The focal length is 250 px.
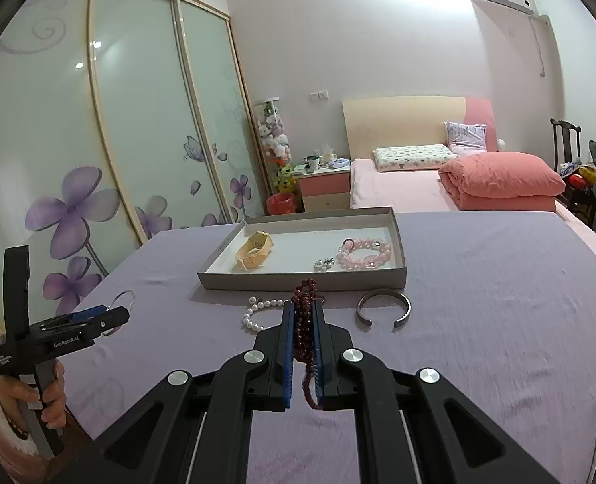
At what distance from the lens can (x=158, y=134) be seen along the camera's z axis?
1.140m

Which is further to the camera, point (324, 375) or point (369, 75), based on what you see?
point (369, 75)

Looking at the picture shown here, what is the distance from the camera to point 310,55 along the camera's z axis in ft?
5.852

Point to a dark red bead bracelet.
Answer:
[304, 290]

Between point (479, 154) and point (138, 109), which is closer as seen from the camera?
point (138, 109)

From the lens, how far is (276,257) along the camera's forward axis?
447mm

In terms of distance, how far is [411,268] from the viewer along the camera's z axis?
0.339 m

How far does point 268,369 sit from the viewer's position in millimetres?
73

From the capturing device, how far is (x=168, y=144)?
1227 millimetres

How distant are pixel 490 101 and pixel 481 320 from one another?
2.505 m

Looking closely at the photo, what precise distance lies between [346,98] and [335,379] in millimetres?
2331

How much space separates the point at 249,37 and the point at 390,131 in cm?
165.0

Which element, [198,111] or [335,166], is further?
[335,166]

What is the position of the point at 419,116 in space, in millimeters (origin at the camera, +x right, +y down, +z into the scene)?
(1063, -1107, 1790)

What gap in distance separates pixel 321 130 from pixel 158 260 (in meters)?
1.998

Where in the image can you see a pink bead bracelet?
[365, 252]

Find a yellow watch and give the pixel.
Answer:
(255, 252)

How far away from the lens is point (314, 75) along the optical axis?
188.1cm

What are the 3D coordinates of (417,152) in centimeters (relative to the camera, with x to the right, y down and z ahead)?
(94.6, -71.5, 171.6)

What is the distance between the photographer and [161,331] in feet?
1.064
